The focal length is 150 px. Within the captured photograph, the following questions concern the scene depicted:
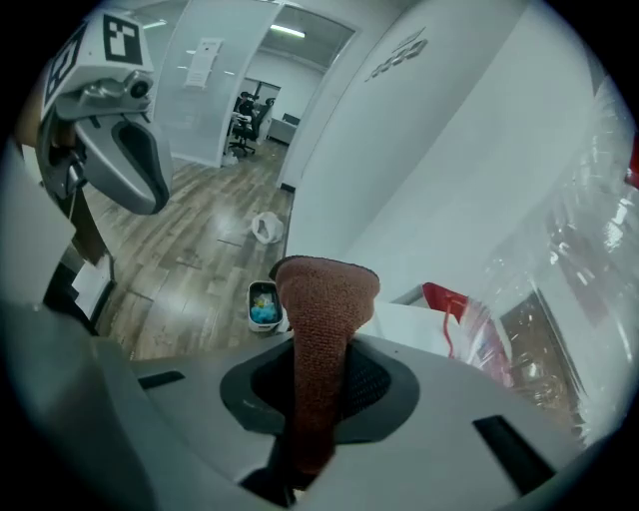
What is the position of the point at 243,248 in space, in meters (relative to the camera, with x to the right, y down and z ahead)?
(-0.616, -0.062, 1.107)

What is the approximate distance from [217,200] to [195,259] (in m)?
0.77

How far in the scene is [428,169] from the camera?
0.21 m

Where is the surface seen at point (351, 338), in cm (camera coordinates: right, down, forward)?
(1.9, 5.2, 8.7)

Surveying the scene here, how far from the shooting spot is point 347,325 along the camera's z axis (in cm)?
8.5

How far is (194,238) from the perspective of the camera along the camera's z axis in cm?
93.6

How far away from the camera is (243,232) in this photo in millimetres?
1208

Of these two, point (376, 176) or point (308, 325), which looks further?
point (376, 176)

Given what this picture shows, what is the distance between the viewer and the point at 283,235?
54.93 inches

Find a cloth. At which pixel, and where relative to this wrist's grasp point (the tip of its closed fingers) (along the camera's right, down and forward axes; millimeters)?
[322, 300], offset (8, -26, -20)

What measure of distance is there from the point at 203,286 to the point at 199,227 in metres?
0.55

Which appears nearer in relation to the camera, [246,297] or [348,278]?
[348,278]

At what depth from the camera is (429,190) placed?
0.24m

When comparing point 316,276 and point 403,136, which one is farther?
point 403,136

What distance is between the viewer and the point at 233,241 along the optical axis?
43.34 inches

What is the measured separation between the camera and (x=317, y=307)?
85 mm

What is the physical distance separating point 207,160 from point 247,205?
116.0 cm

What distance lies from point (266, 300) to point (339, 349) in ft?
2.63
